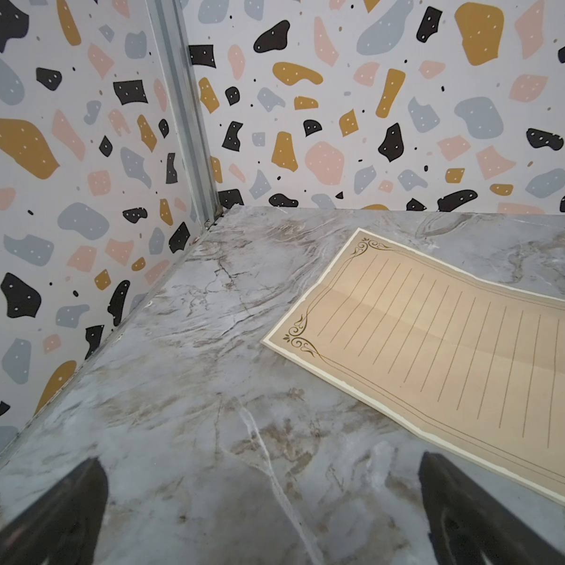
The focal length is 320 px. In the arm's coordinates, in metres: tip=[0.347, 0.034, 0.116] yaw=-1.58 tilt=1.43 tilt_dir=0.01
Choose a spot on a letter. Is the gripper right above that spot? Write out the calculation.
Letter: at (503, 361)
Spot straight below the gripper: below the picture
Offset right in the picture ≈ 0.176 m
Offset up in the picture ≈ 0.122 m
Picture right, in the arm's axes = (cos(yaw), sin(yaw)) = (cos(-1.58), sin(-1.58)) = (-0.009, -1.000)
Picture up, in the arm's axes = (-sin(yaw), cos(yaw)) = (1.000, -0.009)
Move = offset right × picture right + offset up × picture up = 0.176 × (-0.009, -1.000) + 0.122 × (1.000, -0.009) = (0.120, -0.177) m
Goal = tip + move = (0.347, 0.034) + (0.120, -0.177) = (0.467, -0.143) m
Length of the move = √(0.120² + (-0.177)²) = 0.214 m
Lined up (within 0.02 m)? 0.214 ≥ 0.02, so no
